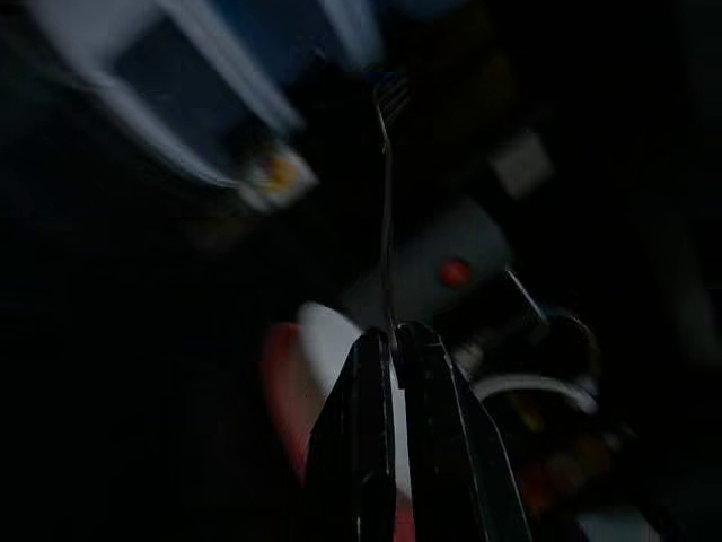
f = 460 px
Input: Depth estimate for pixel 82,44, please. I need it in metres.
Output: Around 0.353 metres
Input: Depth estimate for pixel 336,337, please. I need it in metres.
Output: Around 0.336 metres
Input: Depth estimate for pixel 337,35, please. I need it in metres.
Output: Around 0.413 metres
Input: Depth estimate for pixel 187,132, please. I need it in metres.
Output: Around 0.458 metres
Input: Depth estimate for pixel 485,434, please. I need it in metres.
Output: Around 0.075 metres
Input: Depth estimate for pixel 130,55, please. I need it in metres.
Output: Around 0.373 metres
